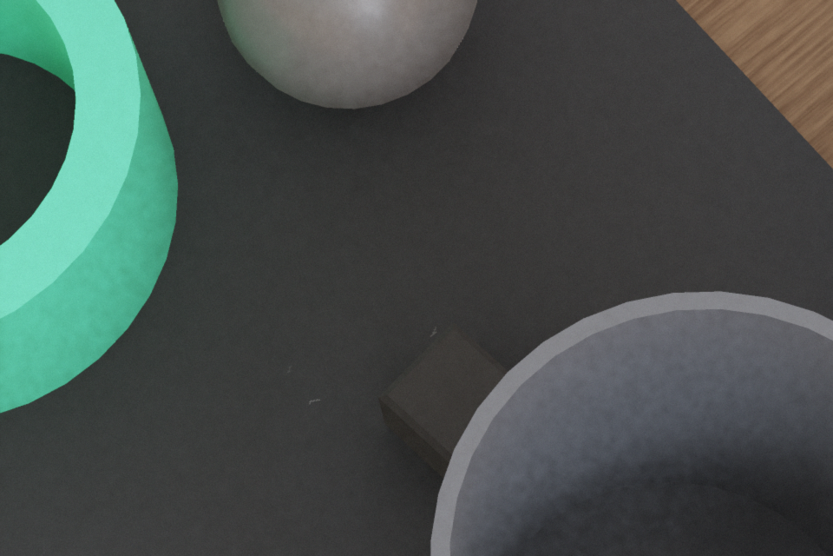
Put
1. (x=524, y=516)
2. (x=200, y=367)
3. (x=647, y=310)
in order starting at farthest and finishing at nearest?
1. (x=200, y=367)
2. (x=524, y=516)
3. (x=647, y=310)

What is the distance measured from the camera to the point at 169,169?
475 millimetres

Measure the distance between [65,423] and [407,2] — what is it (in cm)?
11.7

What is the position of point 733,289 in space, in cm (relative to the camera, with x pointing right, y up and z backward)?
(6.8, -0.3, -47.1)

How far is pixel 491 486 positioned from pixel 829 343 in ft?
0.217

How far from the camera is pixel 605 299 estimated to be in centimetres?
47.2

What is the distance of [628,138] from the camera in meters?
0.484

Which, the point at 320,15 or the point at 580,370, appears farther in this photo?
the point at 320,15

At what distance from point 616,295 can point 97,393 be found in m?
0.114

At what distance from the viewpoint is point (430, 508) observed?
0.458 m

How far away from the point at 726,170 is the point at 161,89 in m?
0.128

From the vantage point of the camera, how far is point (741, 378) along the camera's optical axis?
382 mm

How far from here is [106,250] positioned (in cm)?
44.1

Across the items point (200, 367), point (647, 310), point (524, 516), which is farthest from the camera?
point (200, 367)

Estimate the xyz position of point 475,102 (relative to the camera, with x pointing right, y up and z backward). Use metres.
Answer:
(0.013, 0.039, -0.489)

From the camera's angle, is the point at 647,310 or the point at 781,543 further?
the point at 781,543

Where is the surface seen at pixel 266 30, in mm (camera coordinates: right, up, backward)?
(-31, 51, -451)

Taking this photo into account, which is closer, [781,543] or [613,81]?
[781,543]

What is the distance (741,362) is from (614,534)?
0.086m

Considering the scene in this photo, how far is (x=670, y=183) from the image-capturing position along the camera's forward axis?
1.574 feet

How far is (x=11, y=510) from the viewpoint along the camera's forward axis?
1.518 feet

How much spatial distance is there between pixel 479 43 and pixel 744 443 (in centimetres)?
12.4

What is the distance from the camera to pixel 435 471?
0.460 meters
